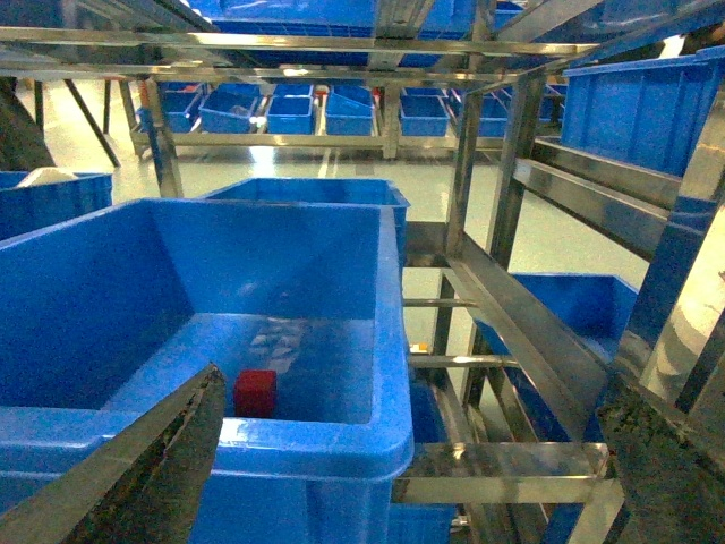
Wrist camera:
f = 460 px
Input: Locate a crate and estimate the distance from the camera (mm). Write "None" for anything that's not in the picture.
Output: column 317, row 436, 180 millimetres
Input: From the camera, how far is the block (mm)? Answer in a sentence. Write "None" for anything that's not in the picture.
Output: In this image, the depth of the block is roughly 434 millimetres.
